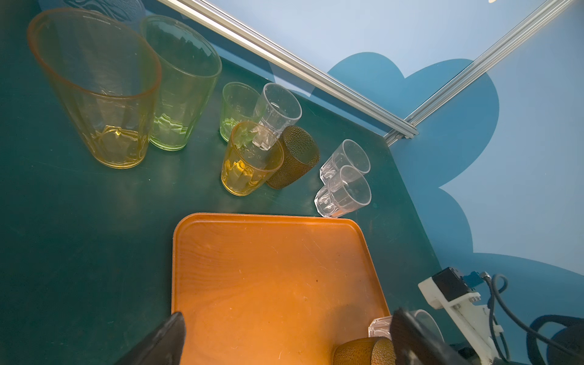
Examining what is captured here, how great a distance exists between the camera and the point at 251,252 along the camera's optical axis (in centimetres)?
31.1

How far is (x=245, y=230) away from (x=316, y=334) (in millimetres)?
184

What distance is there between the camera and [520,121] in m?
0.546

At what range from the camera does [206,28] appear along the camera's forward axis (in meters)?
0.432

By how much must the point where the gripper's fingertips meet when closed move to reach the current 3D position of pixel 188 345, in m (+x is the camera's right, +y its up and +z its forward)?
(-0.110, -0.098, 0.132)

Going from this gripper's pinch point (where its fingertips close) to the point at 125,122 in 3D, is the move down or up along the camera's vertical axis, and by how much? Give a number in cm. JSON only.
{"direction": "up", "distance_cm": 12.2}

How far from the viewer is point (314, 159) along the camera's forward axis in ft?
1.129

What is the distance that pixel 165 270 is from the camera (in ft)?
0.810

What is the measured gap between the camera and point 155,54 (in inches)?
7.63

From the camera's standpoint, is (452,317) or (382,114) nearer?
(452,317)

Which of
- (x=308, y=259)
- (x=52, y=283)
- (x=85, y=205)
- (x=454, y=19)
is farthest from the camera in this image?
(x=454, y=19)

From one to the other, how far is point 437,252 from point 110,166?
0.849m

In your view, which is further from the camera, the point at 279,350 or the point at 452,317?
the point at 279,350

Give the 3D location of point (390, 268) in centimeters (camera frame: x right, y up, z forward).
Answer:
(24.4, -14.8, 48.4)

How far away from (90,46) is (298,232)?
33.3 centimetres

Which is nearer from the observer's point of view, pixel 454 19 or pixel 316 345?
pixel 316 345

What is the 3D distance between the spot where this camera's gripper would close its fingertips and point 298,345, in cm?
24.2

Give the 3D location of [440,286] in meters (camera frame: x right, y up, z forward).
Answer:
(0.182, -0.095, 0.243)

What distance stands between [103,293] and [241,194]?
7.85 inches

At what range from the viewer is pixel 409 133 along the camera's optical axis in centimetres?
75.9

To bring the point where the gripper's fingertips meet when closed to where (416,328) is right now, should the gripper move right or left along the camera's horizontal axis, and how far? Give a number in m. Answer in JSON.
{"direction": "right", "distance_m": 0.050}

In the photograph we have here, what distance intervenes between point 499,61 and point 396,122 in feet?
0.943

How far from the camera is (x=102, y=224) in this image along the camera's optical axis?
233 mm

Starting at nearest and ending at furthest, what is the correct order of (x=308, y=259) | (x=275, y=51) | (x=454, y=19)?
(x=308, y=259), (x=275, y=51), (x=454, y=19)

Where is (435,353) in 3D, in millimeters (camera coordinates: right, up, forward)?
(49, -47, 67)

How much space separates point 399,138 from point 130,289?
0.905m

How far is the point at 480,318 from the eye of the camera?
0.805 feet
